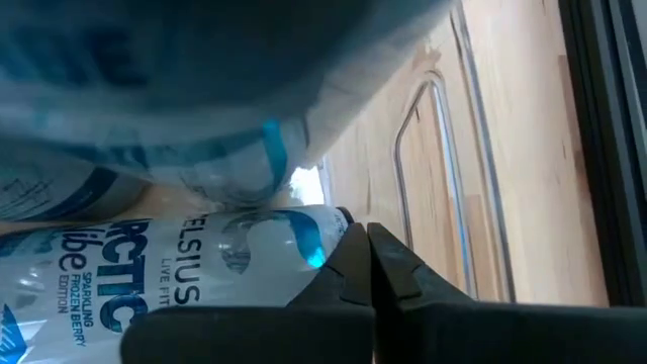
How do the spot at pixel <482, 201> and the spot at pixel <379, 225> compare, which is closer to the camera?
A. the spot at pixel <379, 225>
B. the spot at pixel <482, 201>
A
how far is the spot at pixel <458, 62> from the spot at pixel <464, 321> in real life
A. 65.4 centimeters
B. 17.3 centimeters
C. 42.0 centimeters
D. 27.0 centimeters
B
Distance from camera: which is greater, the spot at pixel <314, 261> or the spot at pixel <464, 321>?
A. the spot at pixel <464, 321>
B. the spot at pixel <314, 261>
B
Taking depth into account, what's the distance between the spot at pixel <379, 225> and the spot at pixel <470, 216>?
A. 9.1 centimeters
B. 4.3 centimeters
A
